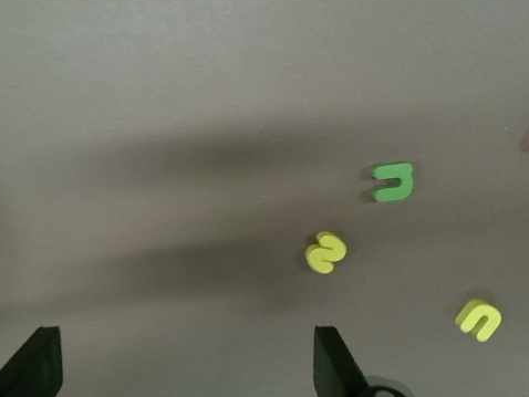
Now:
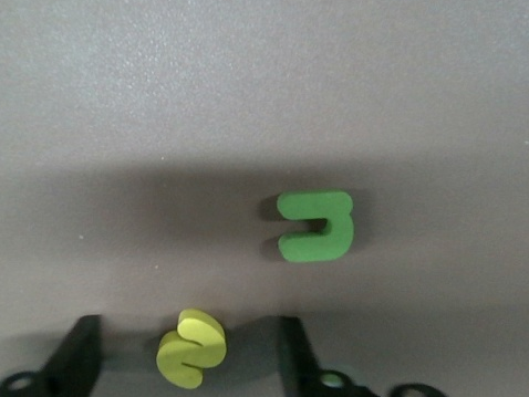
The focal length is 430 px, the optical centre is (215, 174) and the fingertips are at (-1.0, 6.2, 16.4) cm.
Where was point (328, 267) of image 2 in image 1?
[398, 204]
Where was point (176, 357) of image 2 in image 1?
[318, 257]
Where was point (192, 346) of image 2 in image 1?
[327, 250]
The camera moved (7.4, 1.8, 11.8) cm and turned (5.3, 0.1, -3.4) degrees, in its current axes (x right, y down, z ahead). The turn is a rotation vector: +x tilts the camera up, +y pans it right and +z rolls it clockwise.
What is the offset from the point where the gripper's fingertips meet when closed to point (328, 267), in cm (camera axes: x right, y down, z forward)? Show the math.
Same point in image 1: (398, 204)
Lens distortion: small
Corrected for the turn = (398, 204) rotated by (-5.3, -0.1, 3.4) degrees = (396, 255)
Shift in x = 396 - 328 = 68 px
Pixels from centre = 396 - 215 = 181 px
Depth = (focal length * move right - pixels from centre * move ahead) / shift = (430 * 7.4 - 181 * 11.8) / 68 = (3182 - 2135.8) / 68 = 1046.2 / 68 = 15.4 cm
Right of the camera = (x - centre x) * depth / focal length = (328 - 215) * 15.4 / 430 = 4.0 cm
Down from the camera = (y - centre y) * depth / focal length = (267 - 174) * 15.4 / 430 = 3.3 cm
From the fingertips = (right, down, depth) - fingertips = (4.0, 3.3, 15.4) - (-1.0, 6.2, 16.4) = (5.0, -2.9, -1.0) cm
Is that point where the fingertips would close? no
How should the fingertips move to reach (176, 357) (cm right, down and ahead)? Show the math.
Same point in image 1: (318, 257)
Lens distortion: small
Corrected for the turn = (318, 257) rotated by (-5.3, -0.1, 3.4) degrees = (313, 305)
Shift in x = 313 - 176 = 137 px
Pixels from centre = 313 - 215 = 98 px
Depth = (focal length * move right - pixels from centre * move ahead) / shift = (430 * 7.4 - 98 * 11.8) / 137 = (3182 - 1156.4) / 137 = 2025.6 / 137 = 14.8 cm
Right of the camera = (x - centre x) * depth / focal length = (176 - 215) * 14.8 / 430 = -1.3 cm
Down from the camera = (y - centre y) * depth / focal length = (357 - 174) * 14.8 / 430 = 6.3 cm
From the fingertips = (right, down, depth) - fingertips = (-1.3, 6.3, 14.8) - (-1.0, 6.2, 16.4) = (-0.3, 0.1, -1.6) cm
Is that point where the fingertips would close? yes
